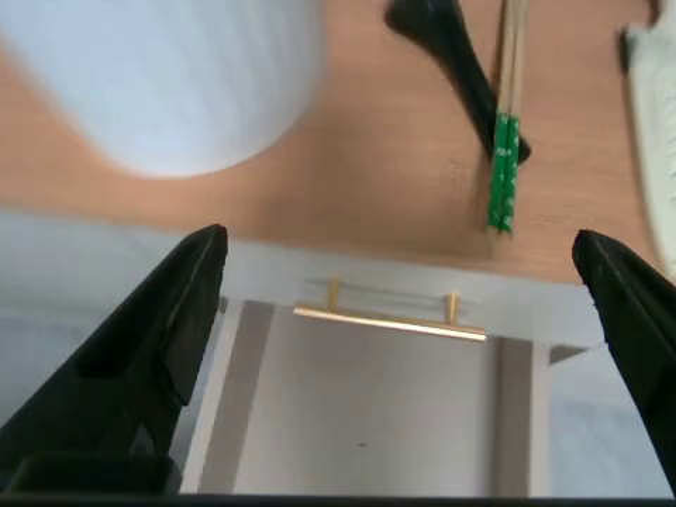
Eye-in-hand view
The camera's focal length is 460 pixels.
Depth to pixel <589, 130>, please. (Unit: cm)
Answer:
Roughly 27.7 centimeters
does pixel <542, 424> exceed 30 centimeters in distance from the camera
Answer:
Yes
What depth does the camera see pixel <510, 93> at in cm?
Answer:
Roughly 29.0 centimeters
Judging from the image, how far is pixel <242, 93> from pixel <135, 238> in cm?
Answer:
Roughly 15.8 centimeters
